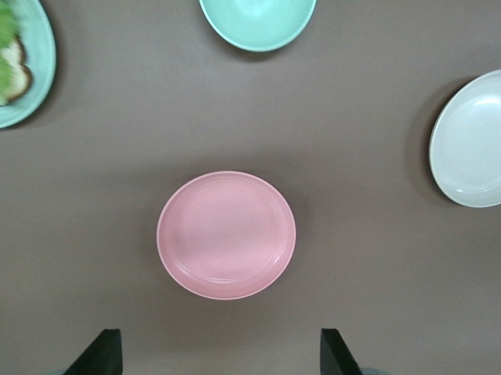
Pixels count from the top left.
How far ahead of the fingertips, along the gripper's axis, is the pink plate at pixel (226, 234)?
0.343 metres forward.

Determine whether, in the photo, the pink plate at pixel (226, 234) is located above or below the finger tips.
Above.

